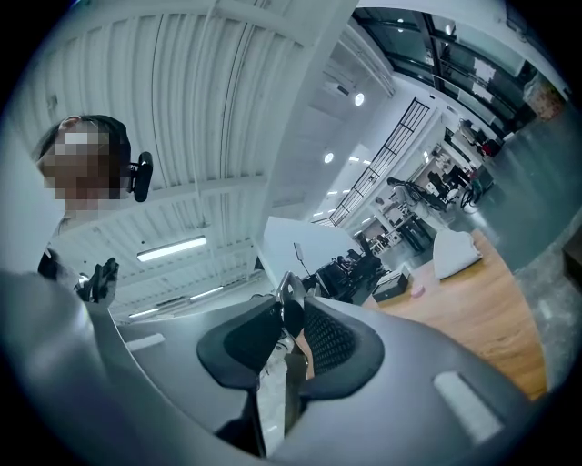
1. I'm trying to tell which is farther from the camera, the spot at pixel (354, 279) or the spot at pixel (288, 118).
spot at pixel (354, 279)
2. How far back from the lens is the spot at pixel (324, 105) in metres? A rough figure will do. Just the number.
3.4
3. Looking at this photo, would you say the spot at pixel (322, 255) is nearer to the camera than the spot at pixel (265, 144)?
Nope
4. Determine whether the spot at pixel (352, 265) or the spot at pixel (411, 207) is closer to the camera.
spot at pixel (411, 207)
5. I want to know how far the spot at pixel (288, 118) is from the spot at pixel (324, 105). (Unit: metres) A rough figure will do. Just the number.
3.6
6. Kindly provide the distance between the spot at pixel (265, 144) and the spot at pixel (411, 207). (Unit: metres) A rough figure will do. Just the number.
2.6
7. what's the real distance the spot at pixel (354, 279) to the spot at pixel (322, 255)
(Unit: metres) A rough figure will do. Just the number.
1.1
